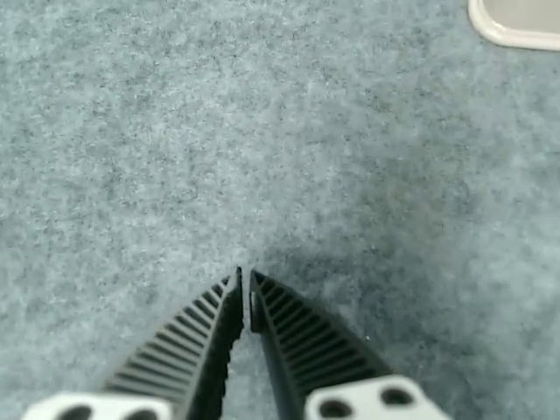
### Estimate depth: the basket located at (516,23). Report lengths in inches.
7.3 in.

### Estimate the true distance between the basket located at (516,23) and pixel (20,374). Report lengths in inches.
10.2 in.

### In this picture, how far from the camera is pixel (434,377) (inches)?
5.7 in.

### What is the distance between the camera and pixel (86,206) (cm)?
16.7 cm.

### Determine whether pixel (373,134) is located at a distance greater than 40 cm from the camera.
No.

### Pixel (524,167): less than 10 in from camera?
Yes.

